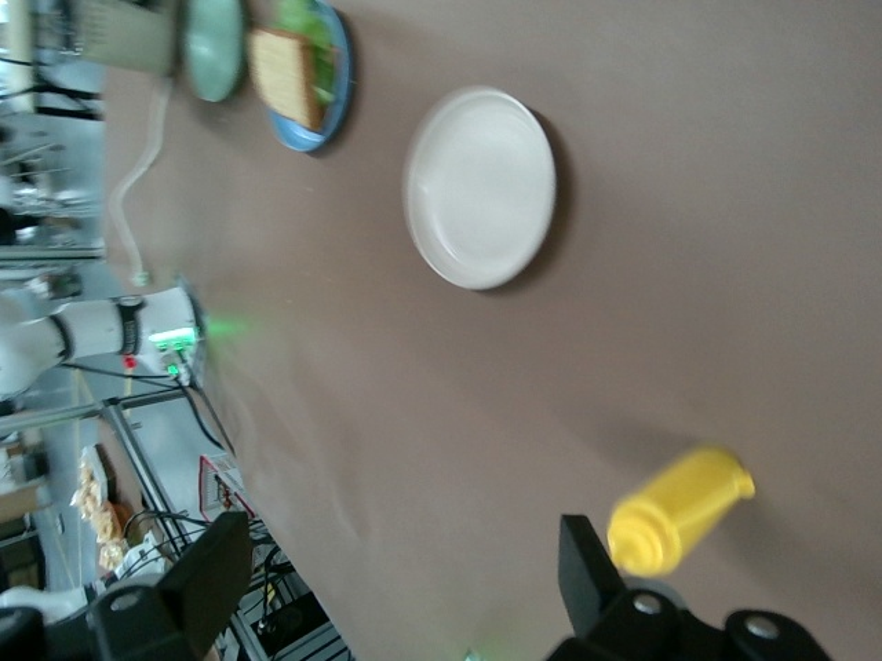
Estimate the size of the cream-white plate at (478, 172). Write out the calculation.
Physical span ≈ 21.6 cm
Edges: (479, 87), (479, 288)
Span in pixels = 288 - 87 = 201 px
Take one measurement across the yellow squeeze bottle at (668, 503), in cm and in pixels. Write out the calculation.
Physical span ≈ 4.7 cm
Edges: (649, 483), (700, 537)
Span in pixels = sqrt((700 - 649)^2 + (537 - 483)^2) = 74 px
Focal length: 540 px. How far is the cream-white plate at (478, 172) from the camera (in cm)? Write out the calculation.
Depth = focal length * physical span / span in pixels = 540 * 21.6 / 201 = 58.0 cm
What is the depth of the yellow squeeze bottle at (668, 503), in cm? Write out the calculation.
Depth = focal length * physical span / span in pixels = 540 * 4.7 / 74 = 34.3 cm
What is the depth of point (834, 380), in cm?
37.3
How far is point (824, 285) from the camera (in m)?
0.372
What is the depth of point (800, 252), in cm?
38.1
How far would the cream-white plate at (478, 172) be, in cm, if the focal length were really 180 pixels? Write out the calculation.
Depth = focal length * physical span / span in pixels = 180 * 21.6 / 201 = 19.3 cm
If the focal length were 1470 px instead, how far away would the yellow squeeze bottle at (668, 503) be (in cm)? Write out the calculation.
Depth = focal length * physical span / span in pixels = 1470 * 4.7 / 74 = 93.4 cm
